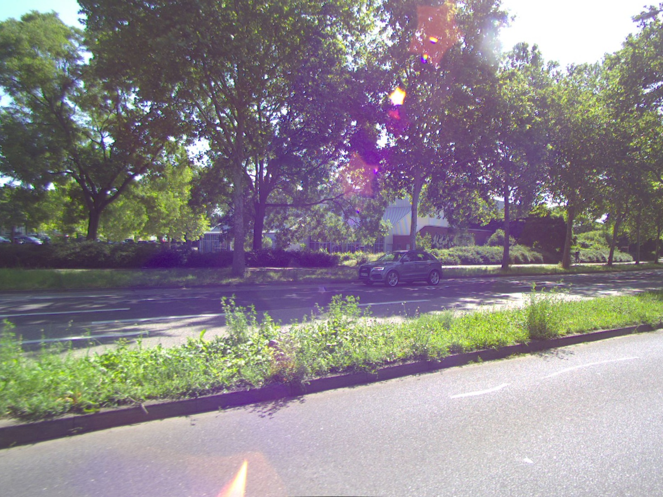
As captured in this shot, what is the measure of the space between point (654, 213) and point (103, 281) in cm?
6300

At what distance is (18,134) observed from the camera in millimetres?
20402

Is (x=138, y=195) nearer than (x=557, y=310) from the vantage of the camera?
No

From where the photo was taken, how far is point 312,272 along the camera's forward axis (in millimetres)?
21883

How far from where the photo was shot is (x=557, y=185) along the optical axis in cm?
3370

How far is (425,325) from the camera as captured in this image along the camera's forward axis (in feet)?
22.7

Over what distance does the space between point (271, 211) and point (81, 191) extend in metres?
14.7

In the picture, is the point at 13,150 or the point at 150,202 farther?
the point at 150,202

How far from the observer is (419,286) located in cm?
1632

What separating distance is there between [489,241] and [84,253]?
145 feet

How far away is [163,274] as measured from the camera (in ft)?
59.9

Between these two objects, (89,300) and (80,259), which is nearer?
(89,300)

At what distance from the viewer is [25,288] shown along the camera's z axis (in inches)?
527

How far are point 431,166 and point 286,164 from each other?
29.2 feet

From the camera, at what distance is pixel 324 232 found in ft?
118

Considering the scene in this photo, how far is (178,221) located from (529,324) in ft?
134

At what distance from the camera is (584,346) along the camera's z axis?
661 centimetres

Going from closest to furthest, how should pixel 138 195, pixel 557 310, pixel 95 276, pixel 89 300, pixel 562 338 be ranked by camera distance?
pixel 562 338 < pixel 557 310 < pixel 89 300 < pixel 95 276 < pixel 138 195

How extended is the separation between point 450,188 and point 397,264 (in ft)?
46.1

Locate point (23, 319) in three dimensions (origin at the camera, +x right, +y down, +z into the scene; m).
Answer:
(-5.98, 1.33, 8.03)

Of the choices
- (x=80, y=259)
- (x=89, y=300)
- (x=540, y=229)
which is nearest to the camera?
(x=89, y=300)

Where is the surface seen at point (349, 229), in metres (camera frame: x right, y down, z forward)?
(1.54, -1.51, 34.00)

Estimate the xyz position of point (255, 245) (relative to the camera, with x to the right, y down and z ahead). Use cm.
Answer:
(-569, -21, 3090)
